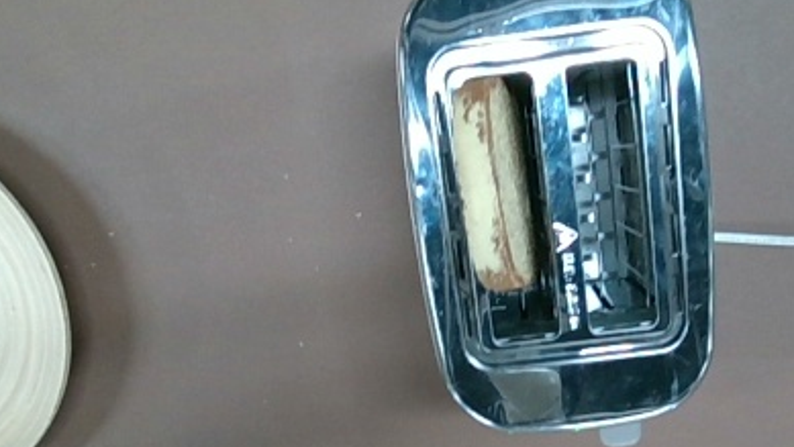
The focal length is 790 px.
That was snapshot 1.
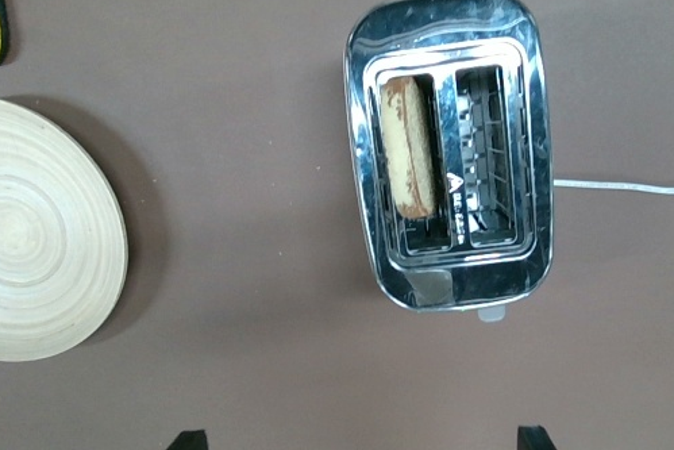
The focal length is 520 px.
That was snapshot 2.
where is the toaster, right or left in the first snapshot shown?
right
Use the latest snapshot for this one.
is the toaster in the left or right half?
right
